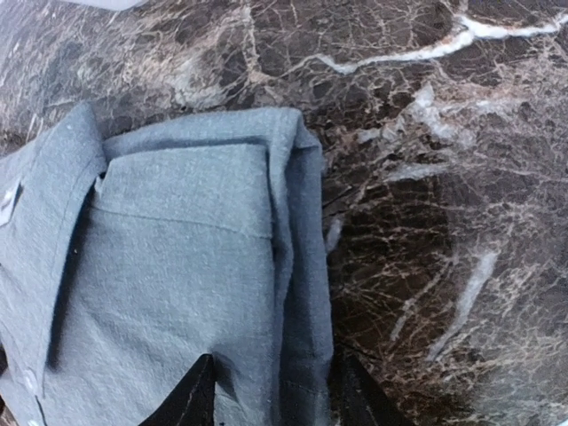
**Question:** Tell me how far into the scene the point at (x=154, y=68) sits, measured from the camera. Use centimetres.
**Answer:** ~12.3 centimetres.

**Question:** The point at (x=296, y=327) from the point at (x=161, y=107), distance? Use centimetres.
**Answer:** ~10.4 centimetres.

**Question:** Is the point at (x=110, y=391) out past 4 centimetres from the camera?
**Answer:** Yes.

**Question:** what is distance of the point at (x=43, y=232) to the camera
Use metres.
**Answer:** ~0.087 metres.

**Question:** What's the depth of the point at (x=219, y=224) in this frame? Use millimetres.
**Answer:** ~80 millimetres.

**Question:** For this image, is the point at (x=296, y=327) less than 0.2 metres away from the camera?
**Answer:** Yes.

